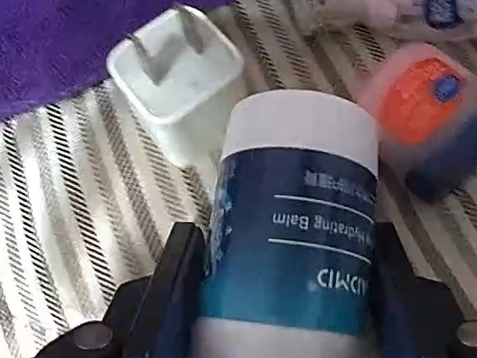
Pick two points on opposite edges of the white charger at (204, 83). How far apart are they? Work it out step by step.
True span ≈ 2.8 cm
Endpoints: (146, 130), (242, 55)
Span in pixels = √((242 − 146)² + (130 − 55)²) = 122 px
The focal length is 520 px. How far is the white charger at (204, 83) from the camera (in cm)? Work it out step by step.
Depth = focal length × true span / span in pixels = 520 × 2.8 / 122 = 11.9 cm
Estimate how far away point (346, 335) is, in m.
0.09
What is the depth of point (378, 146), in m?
0.12
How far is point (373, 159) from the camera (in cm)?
11.1
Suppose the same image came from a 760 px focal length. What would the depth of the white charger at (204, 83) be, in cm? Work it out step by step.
Depth = focal length × true span / span in pixels = 760 × 2.8 / 122 = 17.4 cm
